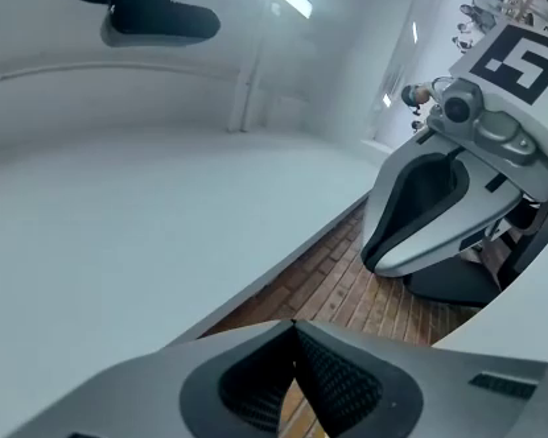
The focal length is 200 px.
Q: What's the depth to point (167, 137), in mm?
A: 1246mm
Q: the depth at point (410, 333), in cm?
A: 67.5cm
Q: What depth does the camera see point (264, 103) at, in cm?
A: 220.5cm
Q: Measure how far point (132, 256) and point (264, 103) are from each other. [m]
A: 2.291m
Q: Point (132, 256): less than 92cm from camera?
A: yes
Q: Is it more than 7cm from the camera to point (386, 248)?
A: yes
